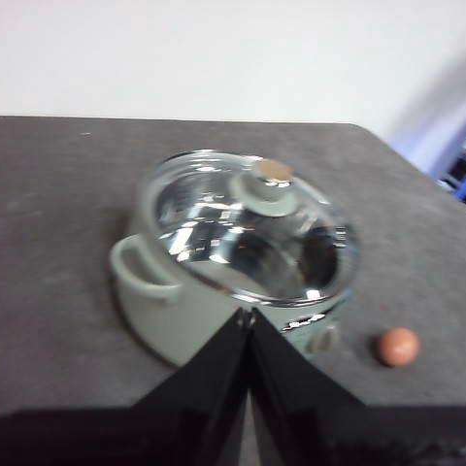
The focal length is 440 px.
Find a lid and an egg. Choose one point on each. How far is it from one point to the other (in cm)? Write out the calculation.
Lid: at (215, 230), depth ~ 55.4 cm
Egg: at (398, 344), depth ~ 52.5 cm
Offset in the image plane ~ 25.8 cm
Depth offset = 55.4 - 52.5 = 2.9 cm
Straight-line distance = sqrt(offset in the image plane**2 + depth offset**2) = sqrt(25.8**2 + 2.9**2) = 26.0 cm
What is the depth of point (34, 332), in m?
0.430
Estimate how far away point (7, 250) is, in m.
0.496
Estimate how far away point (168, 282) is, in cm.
37.3
